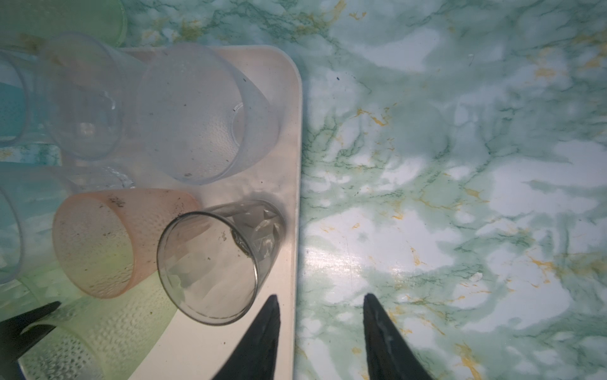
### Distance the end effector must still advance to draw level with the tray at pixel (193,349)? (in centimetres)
8.2 centimetres

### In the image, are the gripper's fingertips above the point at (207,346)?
yes

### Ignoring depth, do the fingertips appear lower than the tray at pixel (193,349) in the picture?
no

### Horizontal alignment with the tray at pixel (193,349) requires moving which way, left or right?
left

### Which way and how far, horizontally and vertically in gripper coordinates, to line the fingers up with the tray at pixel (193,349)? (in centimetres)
left by 14.9 centimetres; down by 18.8 centimetres

